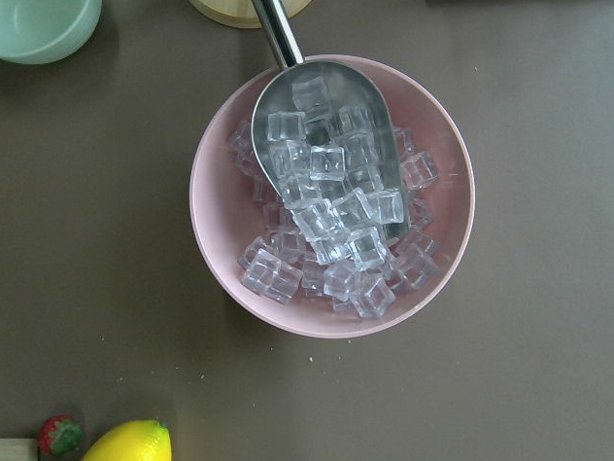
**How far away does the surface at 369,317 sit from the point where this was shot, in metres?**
0.326 m

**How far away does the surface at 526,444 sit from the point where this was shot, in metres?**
0.384 m

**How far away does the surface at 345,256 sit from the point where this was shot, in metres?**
0.321 m

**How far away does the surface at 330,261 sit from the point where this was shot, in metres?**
0.323 m

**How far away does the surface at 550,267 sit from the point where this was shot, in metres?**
0.395 m

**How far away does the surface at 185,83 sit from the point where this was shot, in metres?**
0.425 m

